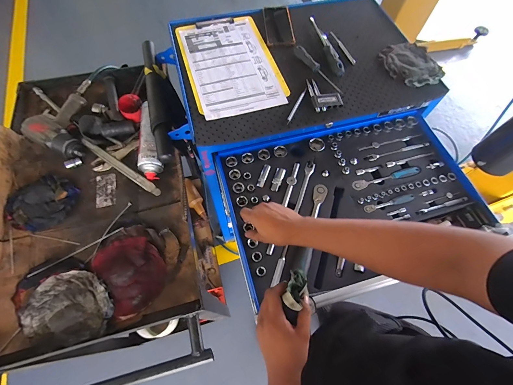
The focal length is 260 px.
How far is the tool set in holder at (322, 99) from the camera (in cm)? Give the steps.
Opposite edges: (313, 79), (323, 111)
True size across the view ≈ 8.8 cm
Apparent size = √((323 - 313)² + (111 - 79)²) = 34 px
Distance = focal length × true size / apparent size = 260 × 8.8 / 34 = 67.3 cm
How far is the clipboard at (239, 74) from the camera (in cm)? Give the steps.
Opposite edges: (220, 18), (246, 113)
True size across the view ≈ 27.2 cm
Apparent size = √((246 - 220)² + (113 - 18)²) = 98 px
Distance = focal length × true size / apparent size = 260 × 27.2 / 98 = 72.2 cm
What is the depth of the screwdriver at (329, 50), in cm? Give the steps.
Opposite edges: (311, 16), (341, 76)
True size across the view ≈ 19.2 cm
Apparent size = √((341 - 311)² + (76 - 16)²) = 67 px
Distance = focal length × true size / apparent size = 260 × 19.2 / 67 = 74.5 cm
